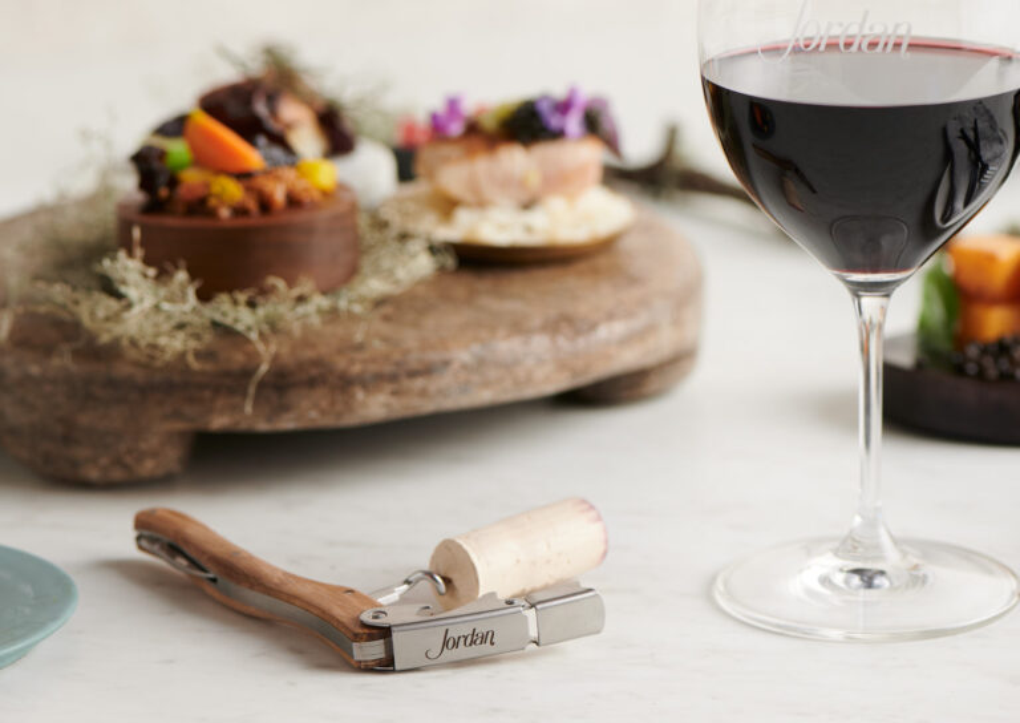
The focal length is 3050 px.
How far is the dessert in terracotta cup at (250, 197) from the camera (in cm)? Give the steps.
Opposite edges: (118, 209), (358, 208)
Actual size ≈ 8.8 cm
Apparent size = √((358 - 118)² + (209 - 208)²) = 240 px
Distance = focal length × actual size / apparent size = 3050 × 8.8 / 240 = 111.8 cm
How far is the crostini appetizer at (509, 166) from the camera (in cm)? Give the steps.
Opposite edges: (383, 210), (636, 210)
Actual size ≈ 10.1 cm
Apparent size = 636 - 383 = 253 px
Distance = focal length × actual size / apparent size = 3050 × 10.1 / 253 = 121.8 cm
